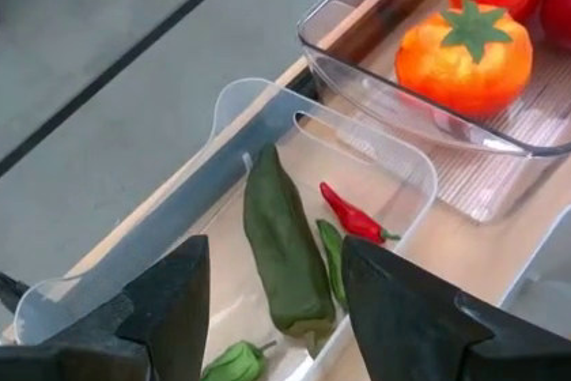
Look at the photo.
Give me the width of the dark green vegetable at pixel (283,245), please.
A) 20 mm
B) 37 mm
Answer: B)
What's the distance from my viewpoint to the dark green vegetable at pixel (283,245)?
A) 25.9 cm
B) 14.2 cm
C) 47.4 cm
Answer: A)
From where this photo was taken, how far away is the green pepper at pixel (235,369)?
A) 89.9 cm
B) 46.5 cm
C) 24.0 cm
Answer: C)
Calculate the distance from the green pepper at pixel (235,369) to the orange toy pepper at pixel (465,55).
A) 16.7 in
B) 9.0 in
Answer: B)
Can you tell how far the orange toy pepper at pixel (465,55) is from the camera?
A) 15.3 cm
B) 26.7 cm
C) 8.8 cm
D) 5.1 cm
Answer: B)
